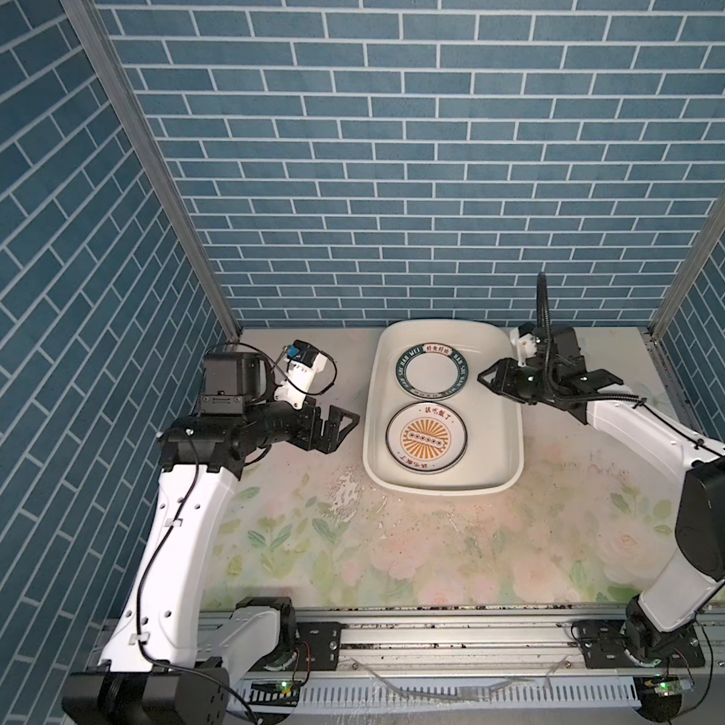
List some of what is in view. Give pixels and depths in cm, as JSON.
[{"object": "aluminium mounting rail", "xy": [405, 649], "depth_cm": 76.4}]
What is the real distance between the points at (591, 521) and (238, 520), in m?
0.714
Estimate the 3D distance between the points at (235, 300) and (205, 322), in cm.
9.8
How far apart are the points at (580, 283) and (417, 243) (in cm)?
43.8
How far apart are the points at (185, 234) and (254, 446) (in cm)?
71.3
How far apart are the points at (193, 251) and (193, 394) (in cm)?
34.0
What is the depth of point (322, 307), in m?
1.230
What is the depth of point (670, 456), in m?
0.524
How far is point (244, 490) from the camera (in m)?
0.933
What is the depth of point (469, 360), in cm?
114.0
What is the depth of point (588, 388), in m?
0.646
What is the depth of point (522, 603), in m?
0.808
